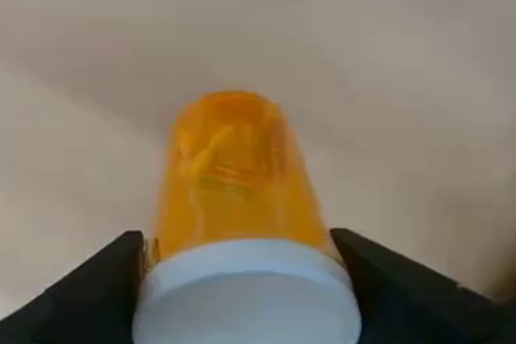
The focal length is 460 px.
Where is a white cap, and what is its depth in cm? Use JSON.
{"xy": [247, 323], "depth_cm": 8.2}
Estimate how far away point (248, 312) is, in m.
0.08
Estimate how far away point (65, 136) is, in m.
0.26
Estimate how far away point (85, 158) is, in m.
0.26
